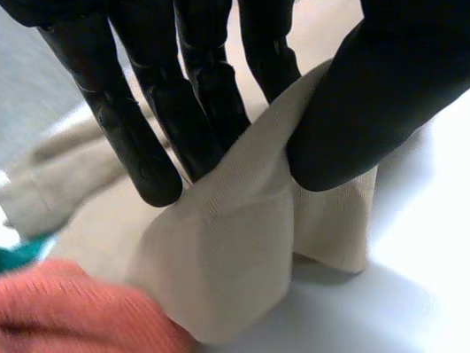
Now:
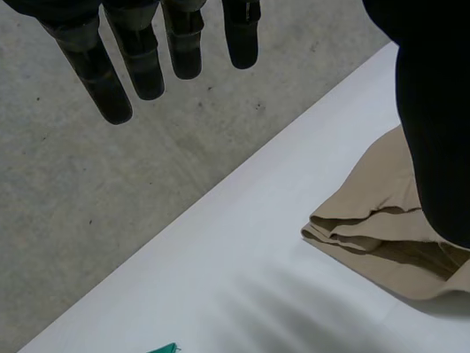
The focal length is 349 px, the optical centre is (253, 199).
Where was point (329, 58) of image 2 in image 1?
out of view
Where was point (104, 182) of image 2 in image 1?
out of view
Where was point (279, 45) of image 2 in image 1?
out of view
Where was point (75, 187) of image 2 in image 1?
out of view
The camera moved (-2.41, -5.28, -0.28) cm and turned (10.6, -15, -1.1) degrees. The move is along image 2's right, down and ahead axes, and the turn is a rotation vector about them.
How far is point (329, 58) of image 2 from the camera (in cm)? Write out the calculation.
Same point in image 1: out of view, so can't triangulate
Estimated depth ≈ 84.1 cm
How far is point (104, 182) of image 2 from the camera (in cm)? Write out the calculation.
Same point in image 1: out of view, so can't triangulate
Estimated depth ≈ 64.7 cm
